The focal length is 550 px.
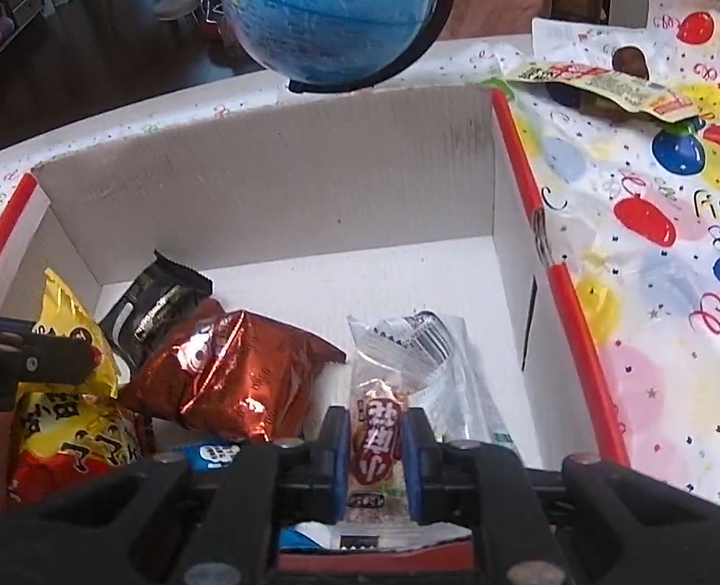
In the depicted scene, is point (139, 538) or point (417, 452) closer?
point (139, 538)

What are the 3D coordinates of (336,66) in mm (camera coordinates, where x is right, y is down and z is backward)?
(-15, -136, -312)

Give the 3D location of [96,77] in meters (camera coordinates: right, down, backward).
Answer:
(-1.358, -1.093, -2.435)

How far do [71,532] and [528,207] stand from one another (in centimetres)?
19.4

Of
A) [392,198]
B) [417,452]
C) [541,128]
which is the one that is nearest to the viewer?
[417,452]

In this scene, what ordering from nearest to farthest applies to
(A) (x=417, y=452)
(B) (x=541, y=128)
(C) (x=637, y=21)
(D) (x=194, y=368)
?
1. (A) (x=417, y=452)
2. (D) (x=194, y=368)
3. (B) (x=541, y=128)
4. (C) (x=637, y=21)

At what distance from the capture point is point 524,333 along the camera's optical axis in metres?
0.254

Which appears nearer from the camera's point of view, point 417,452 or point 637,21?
point 417,452

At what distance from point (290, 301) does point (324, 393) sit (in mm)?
69

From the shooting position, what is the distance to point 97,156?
28.7 centimetres

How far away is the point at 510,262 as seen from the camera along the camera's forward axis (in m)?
0.283

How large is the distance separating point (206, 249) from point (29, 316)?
0.400 ft

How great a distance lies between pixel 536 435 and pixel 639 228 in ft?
0.514

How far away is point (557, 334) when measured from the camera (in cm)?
18.8

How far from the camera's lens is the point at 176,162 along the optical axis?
295 mm

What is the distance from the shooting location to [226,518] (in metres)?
0.070

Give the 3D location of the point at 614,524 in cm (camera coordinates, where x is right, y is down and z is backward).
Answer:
(3.4, 3.2, -6.4)

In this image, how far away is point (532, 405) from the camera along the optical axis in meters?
0.258

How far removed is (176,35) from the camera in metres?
2.588

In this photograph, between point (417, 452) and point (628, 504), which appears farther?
point (417, 452)

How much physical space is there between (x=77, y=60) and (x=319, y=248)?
122.18 inches

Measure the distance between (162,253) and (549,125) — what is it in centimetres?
29.6

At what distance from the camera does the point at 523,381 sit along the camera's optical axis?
27.2 cm
